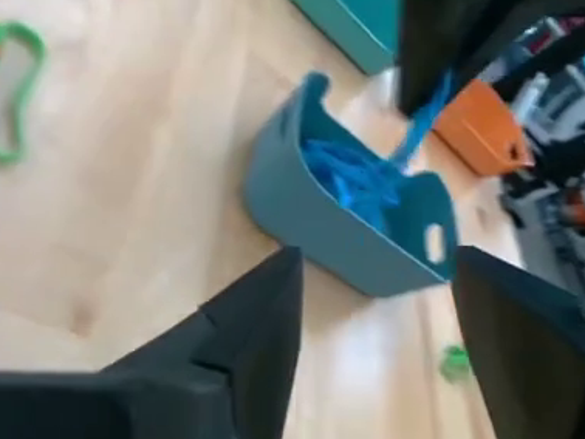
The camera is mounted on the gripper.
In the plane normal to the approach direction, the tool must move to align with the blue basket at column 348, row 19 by 0.000 m to the left and 0.044 m up.
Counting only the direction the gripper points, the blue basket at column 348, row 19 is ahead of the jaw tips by 0.407 m.
